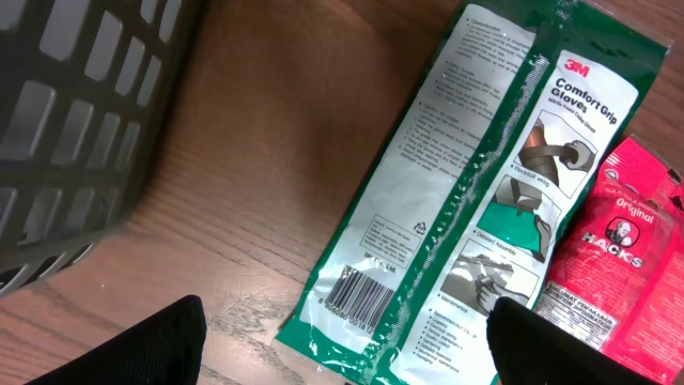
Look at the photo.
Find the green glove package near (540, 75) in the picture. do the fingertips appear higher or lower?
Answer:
lower
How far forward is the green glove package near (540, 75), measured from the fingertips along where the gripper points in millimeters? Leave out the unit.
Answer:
166
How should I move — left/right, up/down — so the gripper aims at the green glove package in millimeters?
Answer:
129 to the right; 42 up
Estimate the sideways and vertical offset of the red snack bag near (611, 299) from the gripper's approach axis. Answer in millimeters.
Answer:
164 to the right; 78 down
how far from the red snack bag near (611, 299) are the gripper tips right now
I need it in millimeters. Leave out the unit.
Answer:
202
